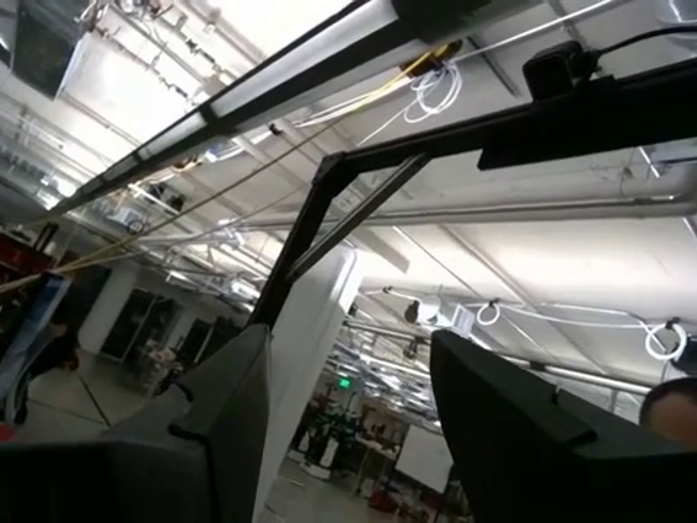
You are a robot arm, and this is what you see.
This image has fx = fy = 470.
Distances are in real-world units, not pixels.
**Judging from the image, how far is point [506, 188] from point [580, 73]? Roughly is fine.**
About 220 cm.

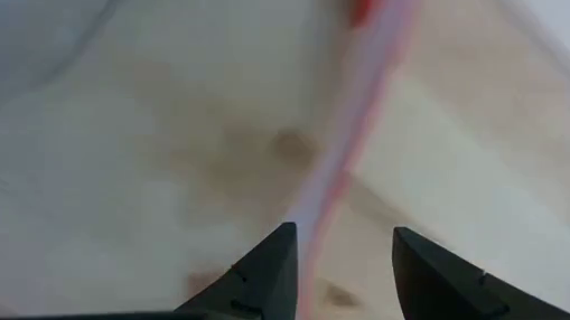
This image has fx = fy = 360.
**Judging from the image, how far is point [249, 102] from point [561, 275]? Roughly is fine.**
About 18 cm.

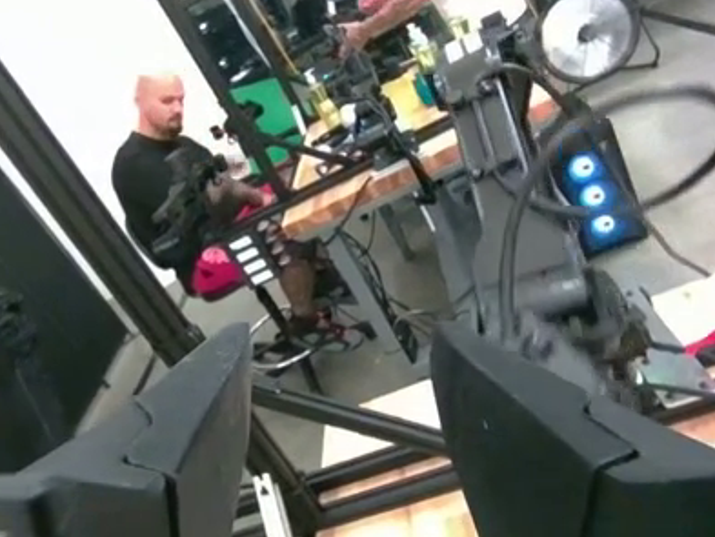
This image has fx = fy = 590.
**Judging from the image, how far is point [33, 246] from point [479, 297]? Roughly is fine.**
About 350 cm.

